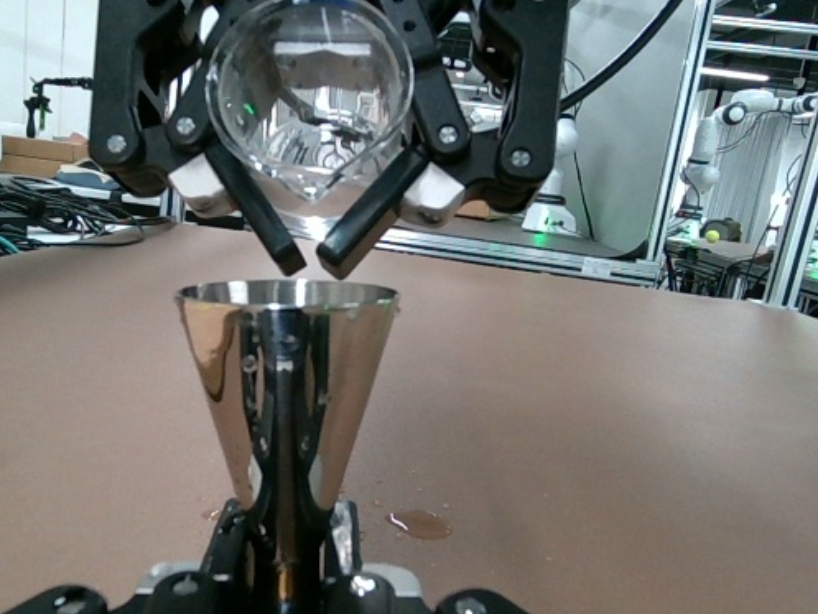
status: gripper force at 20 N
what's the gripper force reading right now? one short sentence the gripper force is 20 N.
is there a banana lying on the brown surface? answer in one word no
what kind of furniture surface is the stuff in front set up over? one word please table
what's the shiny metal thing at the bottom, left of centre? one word jigger
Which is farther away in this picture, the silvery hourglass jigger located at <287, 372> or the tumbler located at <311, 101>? The tumbler
